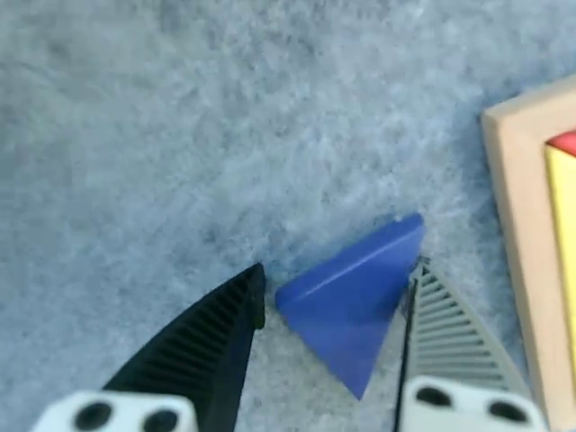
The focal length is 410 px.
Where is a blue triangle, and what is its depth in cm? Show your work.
Position in the image: (340, 305)
Opposite edges: (305, 273), (395, 309)
Span in the image = √((395 − 305)² + (309 − 273)²) = 97 px
True span ≈ 3.0 cm
Distance from the camera = focal length × true span ÷ span in the image = 410 × 3.0 ÷ 97 = 12.7 cm
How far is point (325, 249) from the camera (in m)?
0.121
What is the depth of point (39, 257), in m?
0.123
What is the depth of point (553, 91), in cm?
9.4
